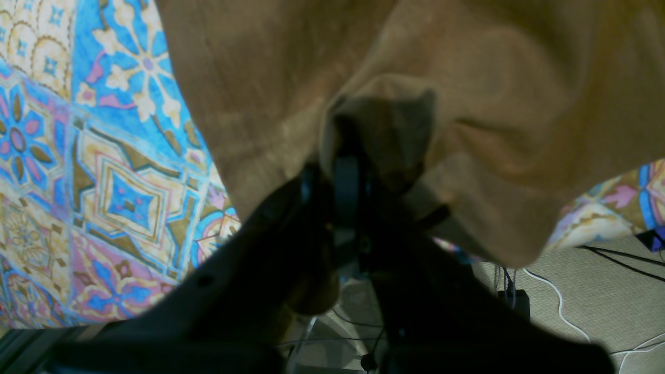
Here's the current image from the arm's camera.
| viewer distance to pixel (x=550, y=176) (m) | 0.114 |
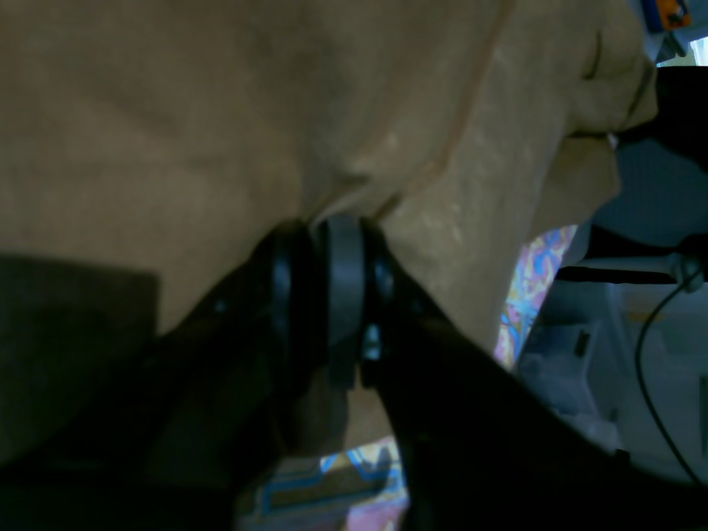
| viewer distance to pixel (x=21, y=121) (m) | 0.077 |
